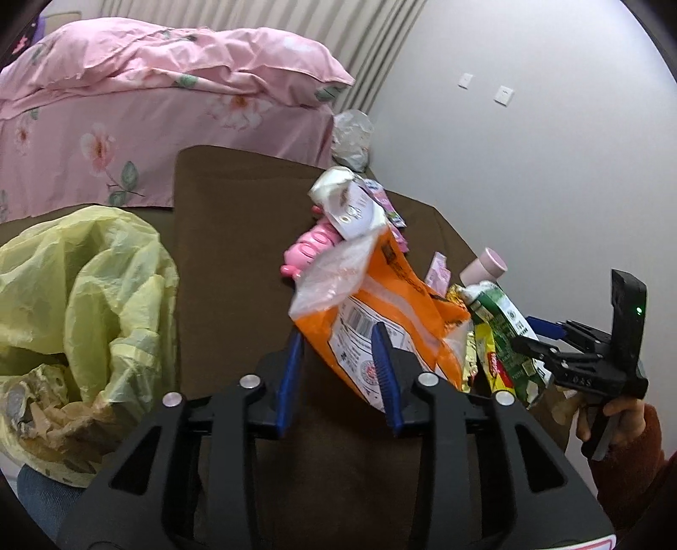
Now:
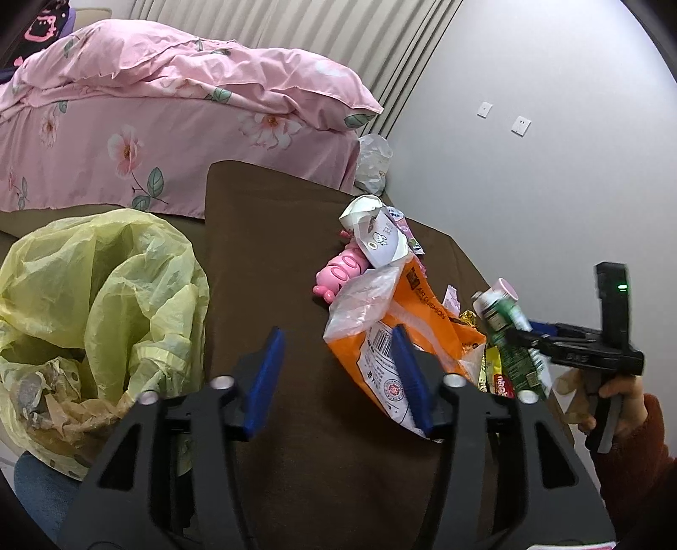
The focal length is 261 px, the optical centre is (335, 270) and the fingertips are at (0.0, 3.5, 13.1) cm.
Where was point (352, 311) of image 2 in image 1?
[321, 284]
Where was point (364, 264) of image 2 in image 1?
[336, 239]
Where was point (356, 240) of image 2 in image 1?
[326, 215]
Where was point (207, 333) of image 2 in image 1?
[175, 324]
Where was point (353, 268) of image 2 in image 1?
[324, 243]
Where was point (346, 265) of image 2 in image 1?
[317, 242]
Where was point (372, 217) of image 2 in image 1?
[343, 190]
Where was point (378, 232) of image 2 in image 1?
[351, 204]
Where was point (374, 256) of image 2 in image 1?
[347, 229]
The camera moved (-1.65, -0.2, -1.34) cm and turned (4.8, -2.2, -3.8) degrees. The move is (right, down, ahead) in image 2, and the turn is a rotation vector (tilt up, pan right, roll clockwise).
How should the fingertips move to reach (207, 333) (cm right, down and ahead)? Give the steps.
Same point in image 1: (175, 324)
Lens distortion: too large to triangulate
Estimated depth ≈ 17.1 cm
Right of the camera ≈ -9.4 cm
Down from the camera ≈ 4.6 cm
From the fingertips = (right, down, depth) - fingertips = (-9.4, 4.6, 17.1) - (0.0, 3.5, 13.1) = (-9.4, 1.1, 4.0) cm
Would the fingertips close on that exact spot? no
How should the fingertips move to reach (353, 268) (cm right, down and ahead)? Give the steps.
Same point in image 1: (324, 243)
Lens distortion: small
Without the rotation = (324, 243) rotated by (-4.8, 2.2, 3.8) degrees = (335, 265)
Shift in x = 335 - 353 = -18 px
Pixels from centre = 335 - 335 = 0 px
Depth = (focal length * move right - pixels from centre * move ahead) / shift = (261 * (-1.65) - 0 * (-1.34)) / (-18) = (-430.65 - 0) / (-18) = -430.65 / (-18) = 23.9 cm
Right of the camera = (x - centre x) * depth / focal length = (353 - 335) * 23.9 / 261 = 1.6 cm
Down from the camera = (y - centre y) * depth / focal length = (268 - 270) * 23.9 / 261 = -0.2 cm
From the fingertips = (right, down, depth) - fingertips = (1.6, -0.2, 23.9) - (0.0, 3.5, 13.1) = (1.6, -3.7, 10.8) cm
Would the fingertips close on that exact spot? no
